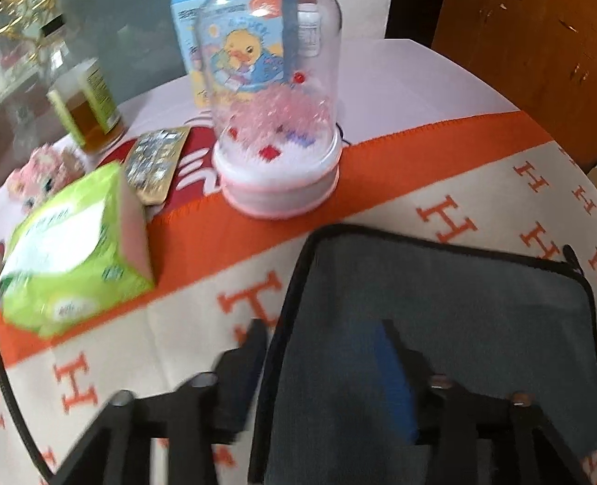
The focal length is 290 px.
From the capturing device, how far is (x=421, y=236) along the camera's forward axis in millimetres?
218

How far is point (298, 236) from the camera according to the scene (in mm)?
221

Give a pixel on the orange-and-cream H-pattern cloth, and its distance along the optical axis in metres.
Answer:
(460, 215), 0.230 metres

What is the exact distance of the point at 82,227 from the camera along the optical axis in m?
0.150

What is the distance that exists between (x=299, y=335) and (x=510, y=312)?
16.4 centimetres

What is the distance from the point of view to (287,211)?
224 millimetres

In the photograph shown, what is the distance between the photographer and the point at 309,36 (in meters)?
0.132

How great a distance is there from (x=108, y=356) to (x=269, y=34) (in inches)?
9.47

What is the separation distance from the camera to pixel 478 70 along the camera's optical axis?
1.313 metres

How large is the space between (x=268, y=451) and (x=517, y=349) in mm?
187

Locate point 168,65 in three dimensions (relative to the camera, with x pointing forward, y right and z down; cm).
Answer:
(41.0, -24.3, -32.4)

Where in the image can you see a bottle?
[84,103]

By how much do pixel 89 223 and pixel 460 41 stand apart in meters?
2.118

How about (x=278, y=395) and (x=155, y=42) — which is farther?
(x=155, y=42)

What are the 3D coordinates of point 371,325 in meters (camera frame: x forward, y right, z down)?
(0.173, 0.047, 0.053)

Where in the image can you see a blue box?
(232, 2)

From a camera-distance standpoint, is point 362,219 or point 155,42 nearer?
point 362,219

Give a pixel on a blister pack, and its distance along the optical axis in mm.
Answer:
(156, 164), 266 mm

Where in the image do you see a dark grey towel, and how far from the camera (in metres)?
(450, 312), 0.177 metres

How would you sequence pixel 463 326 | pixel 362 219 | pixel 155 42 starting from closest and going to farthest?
pixel 463 326 → pixel 362 219 → pixel 155 42

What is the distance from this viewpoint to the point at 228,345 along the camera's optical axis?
0.178 meters

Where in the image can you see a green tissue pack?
(75, 252)

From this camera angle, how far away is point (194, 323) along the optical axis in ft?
0.612
